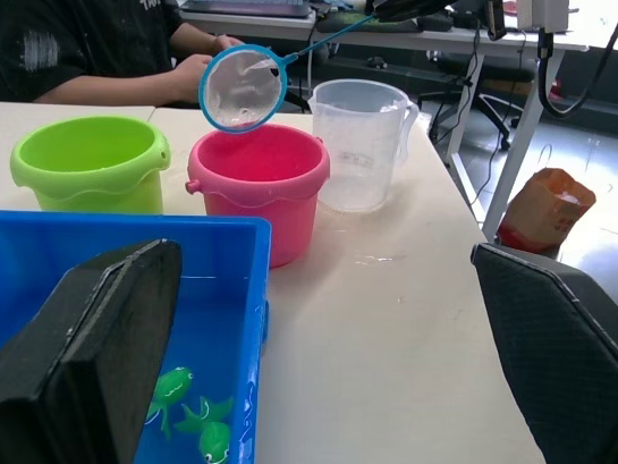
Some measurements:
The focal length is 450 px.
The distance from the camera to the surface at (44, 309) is 6 cm.
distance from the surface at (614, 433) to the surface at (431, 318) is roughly 29 cm
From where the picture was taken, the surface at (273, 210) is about 33 cm away.
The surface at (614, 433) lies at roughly 6 cm from the camera.
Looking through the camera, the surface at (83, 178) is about 31 cm away.
